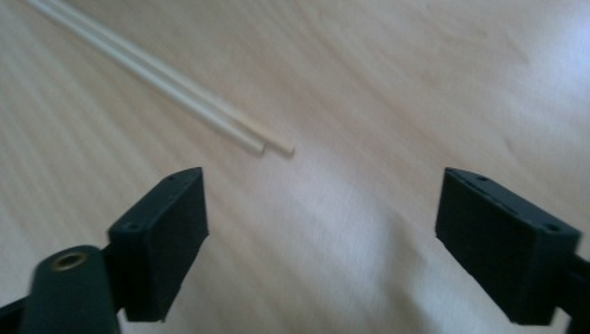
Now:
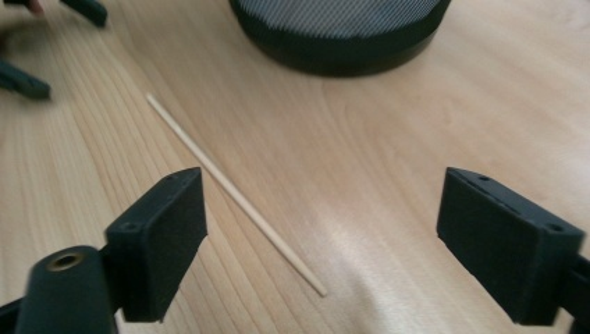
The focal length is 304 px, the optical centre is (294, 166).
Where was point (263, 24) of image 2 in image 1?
out of view
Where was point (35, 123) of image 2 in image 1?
out of view
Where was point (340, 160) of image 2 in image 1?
[255, 27]
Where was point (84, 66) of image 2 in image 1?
out of view
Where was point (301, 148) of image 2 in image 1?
[207, 21]
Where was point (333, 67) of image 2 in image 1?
out of view
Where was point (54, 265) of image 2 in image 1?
on the gripper
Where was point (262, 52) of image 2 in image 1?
out of view
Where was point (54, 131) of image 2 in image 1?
out of view
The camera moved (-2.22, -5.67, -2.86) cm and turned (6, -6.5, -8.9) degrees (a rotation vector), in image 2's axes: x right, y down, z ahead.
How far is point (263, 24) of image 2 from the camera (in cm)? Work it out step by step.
Same point in image 1: out of view, so can't triangulate
Depth ≈ 23.7 cm
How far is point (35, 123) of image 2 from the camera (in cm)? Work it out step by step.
Same point in image 1: out of view, so can't triangulate
Depth ≈ 23.8 cm
